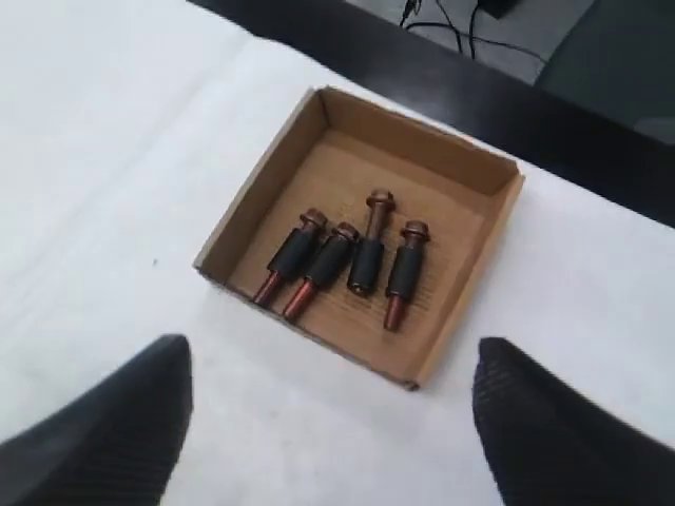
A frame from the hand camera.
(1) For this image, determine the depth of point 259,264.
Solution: Somewhere near 35.7 centimeters.
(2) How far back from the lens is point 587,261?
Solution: Roughly 34.9 centimeters from the viewpoint.
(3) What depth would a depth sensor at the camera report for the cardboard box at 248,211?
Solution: 34.7 centimeters or so.
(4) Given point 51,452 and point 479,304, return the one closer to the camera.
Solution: Going with point 51,452.
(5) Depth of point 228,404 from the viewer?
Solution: It's about 32.5 centimeters away.
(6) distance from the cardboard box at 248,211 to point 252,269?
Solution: 4.1 centimeters
